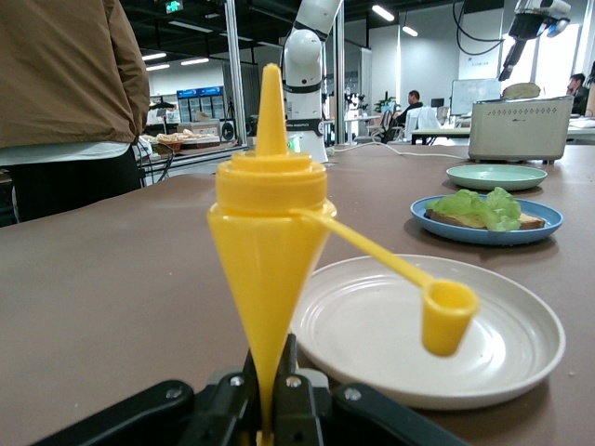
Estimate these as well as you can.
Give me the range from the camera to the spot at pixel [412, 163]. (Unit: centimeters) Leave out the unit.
111.0
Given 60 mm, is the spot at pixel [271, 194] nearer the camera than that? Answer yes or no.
no
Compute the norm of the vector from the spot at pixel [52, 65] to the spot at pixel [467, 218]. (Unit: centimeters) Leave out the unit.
97.1
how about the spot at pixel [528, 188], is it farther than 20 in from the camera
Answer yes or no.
yes
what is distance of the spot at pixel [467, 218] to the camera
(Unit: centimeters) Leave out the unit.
49.0
